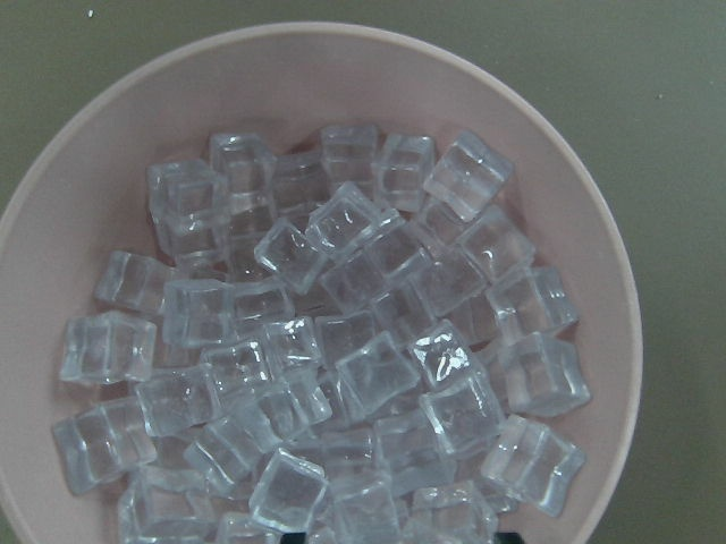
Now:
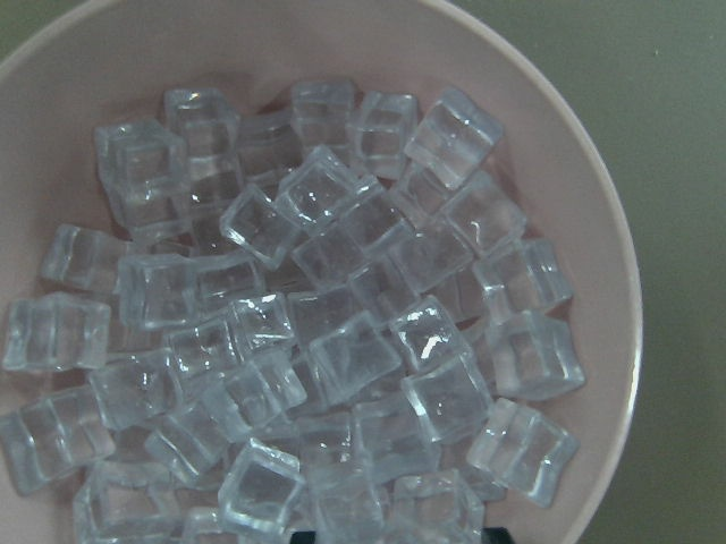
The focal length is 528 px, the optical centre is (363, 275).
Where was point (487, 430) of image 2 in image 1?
[499, 445]
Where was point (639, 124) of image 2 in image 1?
[643, 161]
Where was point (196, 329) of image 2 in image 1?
[233, 348]
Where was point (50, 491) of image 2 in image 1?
[98, 493]
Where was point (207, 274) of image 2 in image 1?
[242, 299]
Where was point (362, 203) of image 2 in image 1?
[384, 234]
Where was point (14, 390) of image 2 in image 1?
[69, 400]
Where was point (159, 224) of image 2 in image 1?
[201, 252]
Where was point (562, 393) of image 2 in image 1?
[569, 410]
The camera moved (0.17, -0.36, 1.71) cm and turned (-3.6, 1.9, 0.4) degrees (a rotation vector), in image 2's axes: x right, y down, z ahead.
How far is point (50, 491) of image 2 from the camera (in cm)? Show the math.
Same point in image 1: (98, 493)
Lens distortion: small
Without the rotation = (98, 493) rotated by (3.6, -1.9, -0.4) degrees = (84, 460)
Disparity in x = 84 − 50 = 34 px
Pixels from centre = 84 − 363 = -279 px
Depth = (focal length × move right − pixels from centre × move ahead) ÷ disparity = (528 × 0.17 − (-279) × 1.71) ÷ 34 = (89.76 − (-477.09)) ÷ 34 = 566.85 ÷ 34 = 16.7 cm
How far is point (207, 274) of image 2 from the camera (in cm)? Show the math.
Same point in image 1: (242, 299)
Lens distortion: small
Without the rotation = (242, 299) rotated by (3.6, -1.9, -0.4) degrees = (224, 267)
Disparity in x = 224 − 207 = 17 px
Pixels from centre = 224 − 363 = -139 px
Depth = (focal length × move right − pixels from centre × move ahead) ÷ disparity = (528 × 0.17 − (-139) × 1.71) ÷ 17 = (89.76 − (-237.69)) ÷ 17 = 327.45 ÷ 17 = 19.3 cm
